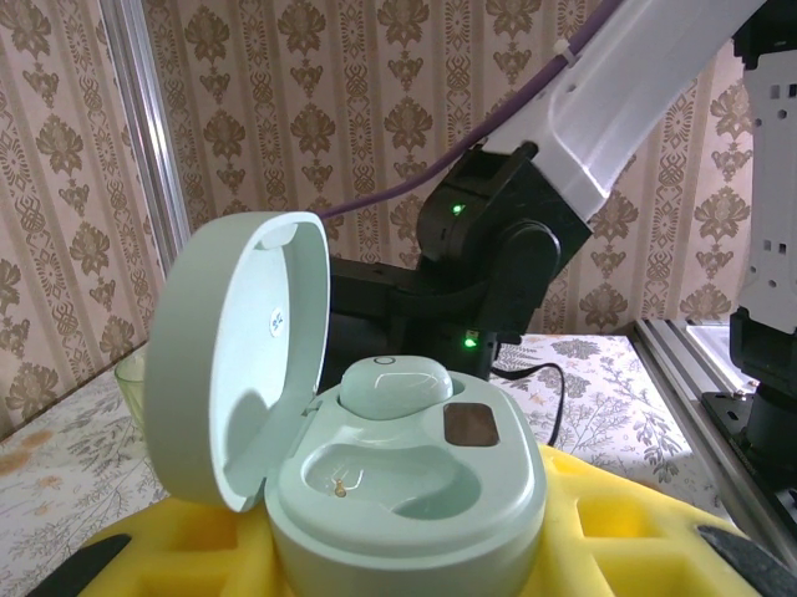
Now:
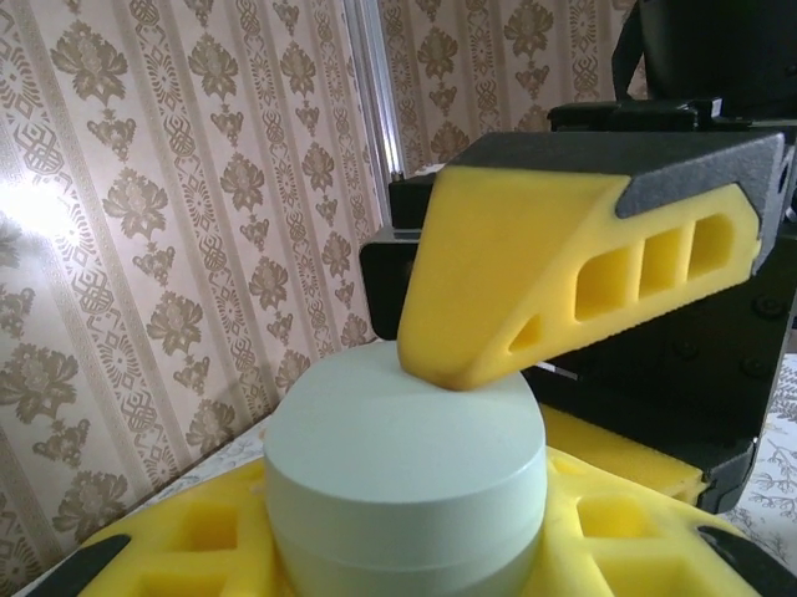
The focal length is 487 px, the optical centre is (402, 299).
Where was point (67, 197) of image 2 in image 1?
out of view
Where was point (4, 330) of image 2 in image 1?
out of view
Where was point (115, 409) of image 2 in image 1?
out of view
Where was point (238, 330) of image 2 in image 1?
out of view
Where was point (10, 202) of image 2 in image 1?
out of view
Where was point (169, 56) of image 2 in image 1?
out of view
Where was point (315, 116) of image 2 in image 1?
[53, 84]
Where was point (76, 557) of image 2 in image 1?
on the gripper
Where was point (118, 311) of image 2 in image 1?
out of view
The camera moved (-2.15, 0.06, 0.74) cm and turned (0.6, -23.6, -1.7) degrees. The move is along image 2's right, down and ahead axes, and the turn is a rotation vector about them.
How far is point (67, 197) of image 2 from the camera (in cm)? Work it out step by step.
Match in image 1: out of view, so can't triangulate
Estimated depth ≈ 45.2 cm
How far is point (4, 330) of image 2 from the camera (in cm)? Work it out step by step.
Match in image 1: out of view, so can't triangulate
Estimated depth ≈ 41.6 cm
